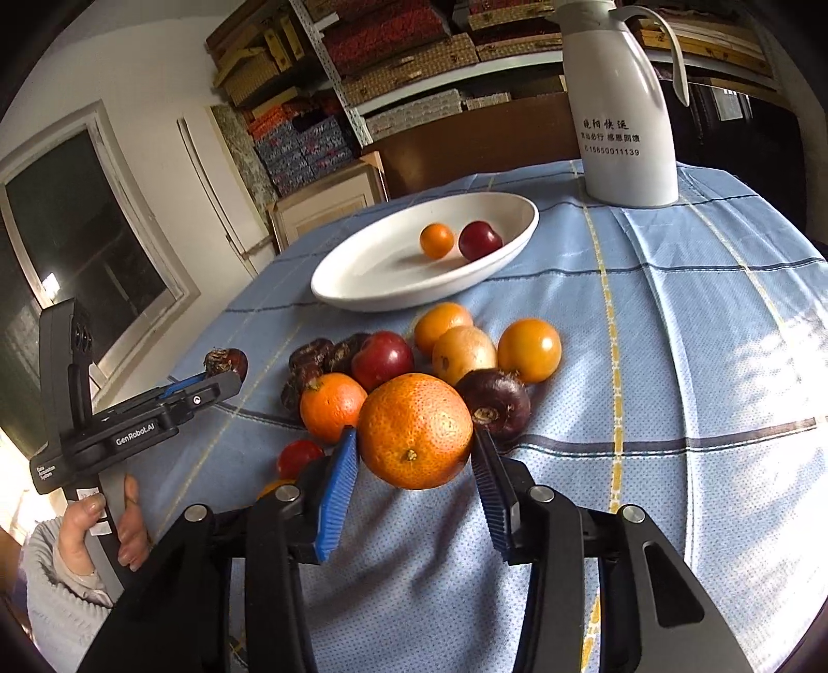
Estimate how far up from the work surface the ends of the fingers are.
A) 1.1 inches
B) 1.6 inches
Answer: B
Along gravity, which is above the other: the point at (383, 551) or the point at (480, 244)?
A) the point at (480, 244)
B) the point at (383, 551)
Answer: A
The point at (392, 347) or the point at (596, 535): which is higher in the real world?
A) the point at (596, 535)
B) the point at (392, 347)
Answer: A
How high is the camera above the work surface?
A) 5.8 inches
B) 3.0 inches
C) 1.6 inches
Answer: A
